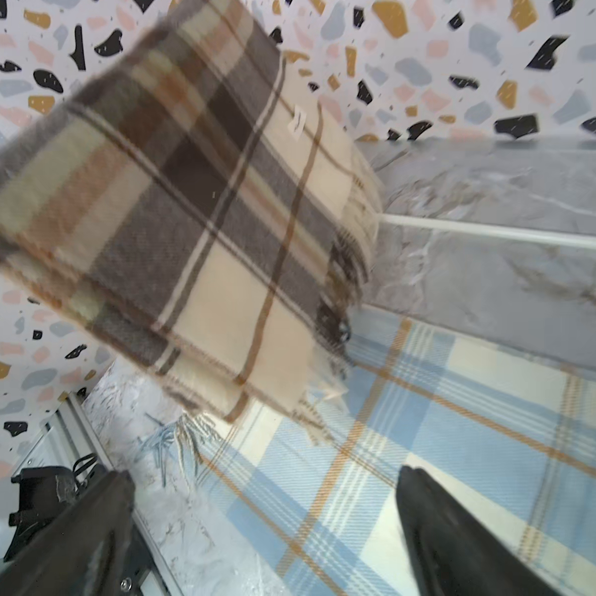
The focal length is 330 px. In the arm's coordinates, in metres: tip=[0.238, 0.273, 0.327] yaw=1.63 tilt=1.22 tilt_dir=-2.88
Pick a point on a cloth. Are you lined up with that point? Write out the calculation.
Cloth: at (180, 207)
Going straight down, the gripper lands at: (431, 567)
Offset right in the picture ≈ -0.060 m
Offset up in the picture ≈ 0.152 m
Picture right, in the arm's axes = (cos(yaw), sin(yaw)) = (cos(1.63), sin(1.63)) = (-0.059, 0.998)
Picture up, in the arm's axes = (-sin(yaw), cos(yaw)) = (-0.998, -0.059)
Move = offset right * picture right + offset up * picture up = -0.060 * (-0.059, 0.998) + 0.152 * (-0.998, -0.059) = (-0.148, -0.069) m
Target = tip + move = (0.238, 0.273) + (-0.148, -0.069) = (0.090, 0.204) m
Distance to move = sqrt((-0.148)^2 + (-0.069)^2) = 0.163 m
Lined up (within 0.02 m)? 0.163 >= 0.02, so no
